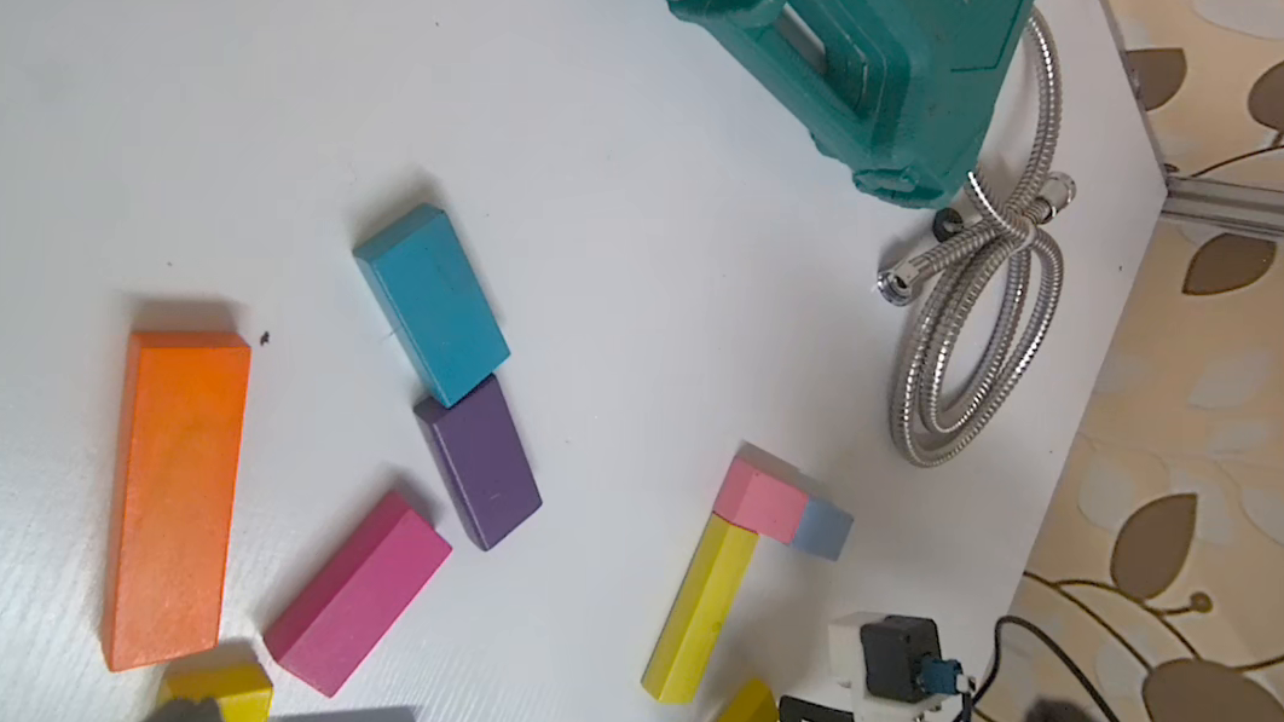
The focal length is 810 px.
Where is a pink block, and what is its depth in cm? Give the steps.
Location: (371, 581)
Endpoints: (325, 567), (392, 624)
Span in pixels = √((392 − 325)² + (624 − 567)²) = 88 px
Real span ≈ 3.1 cm
Depth = focal length × real span / span in pixels = 810 × 3.1 / 88 = 28.5 cm
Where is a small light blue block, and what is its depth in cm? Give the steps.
Location: (411, 259)
Endpoints: (394, 222), (478, 385)
Span in pixels = √((478 − 394)² + (385 − 222)²) = 183 px
Real span ≈ 6.2 cm
Depth = focal length × real span / span in pixels = 810 × 6.2 / 183 = 27.4 cm
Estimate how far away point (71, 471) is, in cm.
22.0
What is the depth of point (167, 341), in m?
0.221
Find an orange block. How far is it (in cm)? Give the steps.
Location: (185, 369)
Endpoints: (161, 661), (191, 334)
Span in pixels = √((191 − 161)² + (661 − 334)²) = 328 px
Real span ≈ 9.2 cm
Depth = focal length × real span / span in pixels = 810 × 9.2 / 328 = 22.7 cm
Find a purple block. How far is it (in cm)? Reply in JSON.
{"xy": [475, 440], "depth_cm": 29.5}
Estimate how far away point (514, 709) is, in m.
0.355
